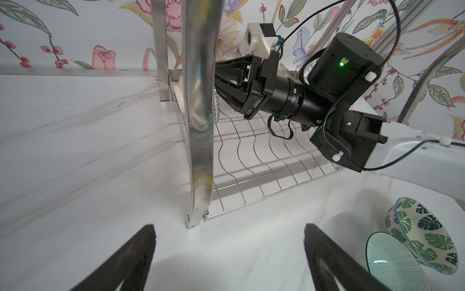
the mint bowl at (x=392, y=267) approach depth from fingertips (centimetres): 12.0
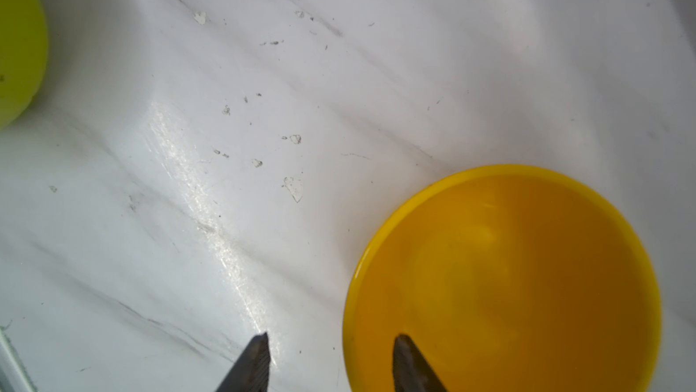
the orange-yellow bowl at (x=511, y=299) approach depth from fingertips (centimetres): 5.0
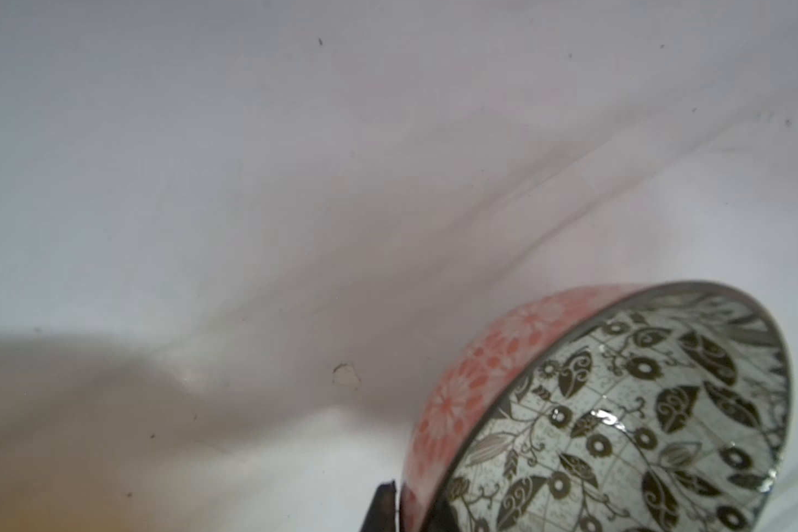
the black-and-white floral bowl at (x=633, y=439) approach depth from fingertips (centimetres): 3.3
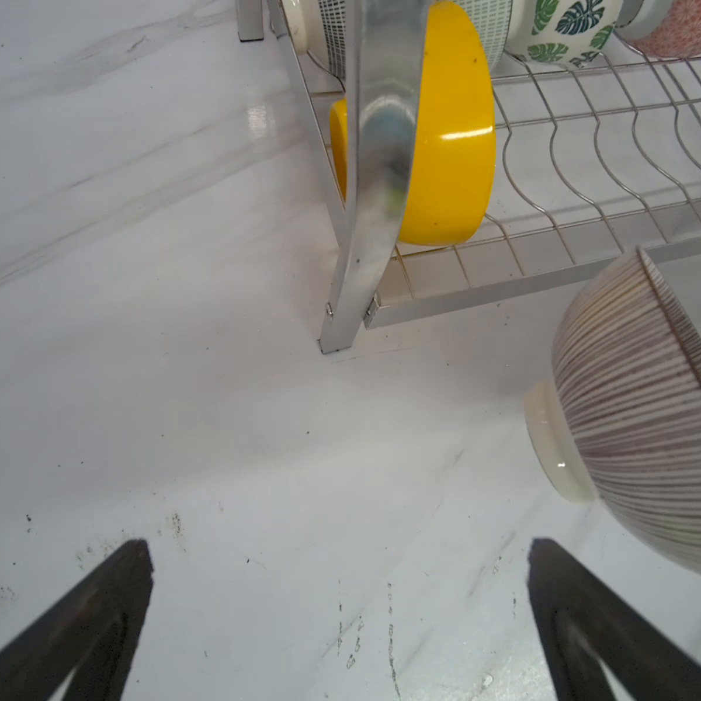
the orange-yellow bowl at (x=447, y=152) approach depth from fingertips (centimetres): 12.7
